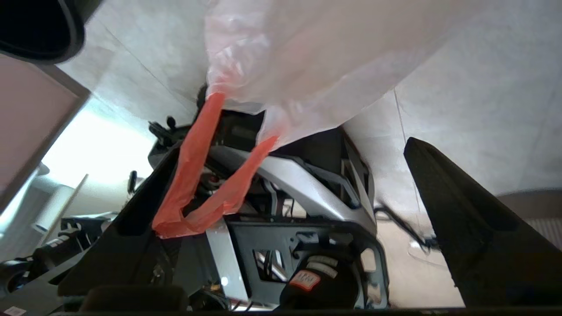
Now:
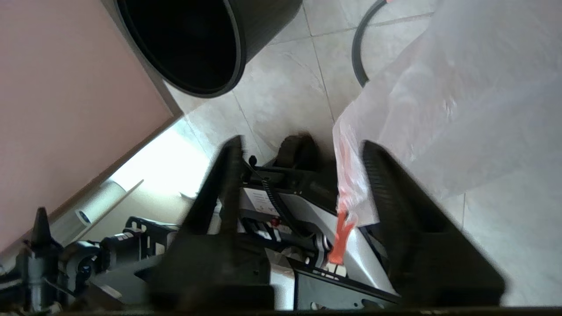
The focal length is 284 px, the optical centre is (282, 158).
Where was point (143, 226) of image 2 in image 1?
[78, 224]
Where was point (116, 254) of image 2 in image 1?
[56, 261]
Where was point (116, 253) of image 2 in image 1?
[56, 260]
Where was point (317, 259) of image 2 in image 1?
[271, 201]
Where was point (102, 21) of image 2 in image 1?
out of view
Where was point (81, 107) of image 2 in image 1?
out of view
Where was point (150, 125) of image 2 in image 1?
[55, 115]
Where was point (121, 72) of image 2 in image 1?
out of view
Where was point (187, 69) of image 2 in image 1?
[30, 34]
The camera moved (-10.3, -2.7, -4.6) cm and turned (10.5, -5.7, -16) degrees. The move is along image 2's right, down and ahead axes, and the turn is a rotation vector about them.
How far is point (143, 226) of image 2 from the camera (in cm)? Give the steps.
Match in image 1: (78, 224)
Lens distortion: small
Without the rotation = (78, 224) rotated by (-10.5, 5.7, 16) degrees = (94, 220)
Shift in x = 94 - 143 = -49 px
Pixels from centre = 94 - 282 = -188 px
Depth = (focal length · move right - pixels from centre · move ahead) / shift = (284 · (-10.3) - (-188) · (-4.6)) / (-49) = (-2925.2 - 864.8) / (-49) = -3790 / (-49) = 77.3 cm
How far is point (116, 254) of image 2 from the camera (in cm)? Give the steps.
Match in image 1: (56, 261)
Lens distortion: small
Without the rotation = (56, 261) rotated by (-10.5, 5.7, 16) degrees = (61, 249)
Shift in x = 61 - 116 = -55 px
Pixels from centre = 61 - 282 = -221 px
Depth = (focal length · move right - pixels from centre · move ahead) / shift = (284 · (-10.3) - (-221) · (-4.6)) / (-55) = (-2925.2 - 1016.6) / (-55) = -3941.8 / (-55) = 71.7 cm
